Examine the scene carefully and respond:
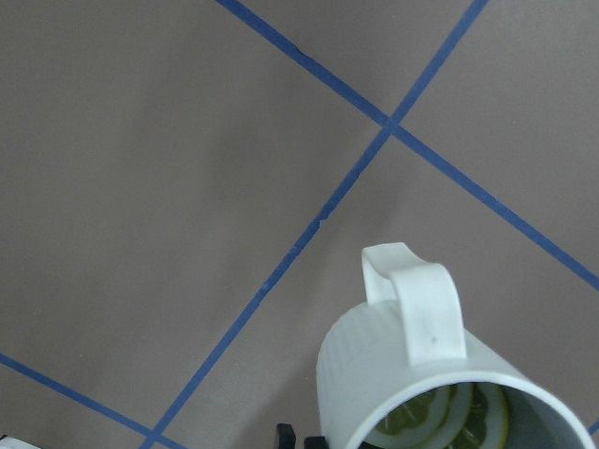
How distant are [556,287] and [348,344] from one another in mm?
331

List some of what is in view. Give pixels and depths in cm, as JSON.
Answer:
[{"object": "cup", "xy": [376, 376], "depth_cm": 15.5}]

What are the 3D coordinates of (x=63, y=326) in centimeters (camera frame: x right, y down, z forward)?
(-22.4, 9.7, 41.9)

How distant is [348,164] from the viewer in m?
0.383

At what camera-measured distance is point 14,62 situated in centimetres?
34.9

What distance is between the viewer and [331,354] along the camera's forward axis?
19.5 cm

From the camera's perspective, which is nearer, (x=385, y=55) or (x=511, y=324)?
(x=385, y=55)

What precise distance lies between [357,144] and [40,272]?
0.309 meters

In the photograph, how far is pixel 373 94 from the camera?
36.7 centimetres

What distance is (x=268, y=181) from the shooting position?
38.5 centimetres

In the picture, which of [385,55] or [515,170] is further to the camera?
[515,170]

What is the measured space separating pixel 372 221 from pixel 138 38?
0.809 feet

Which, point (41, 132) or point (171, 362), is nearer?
point (41, 132)

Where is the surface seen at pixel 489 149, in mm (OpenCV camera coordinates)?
(166, -65, 384)

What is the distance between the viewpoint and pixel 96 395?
0.442m

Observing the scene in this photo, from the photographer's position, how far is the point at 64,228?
1.281 feet

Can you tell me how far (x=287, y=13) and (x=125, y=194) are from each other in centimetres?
20.2

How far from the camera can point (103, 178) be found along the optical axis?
379 millimetres
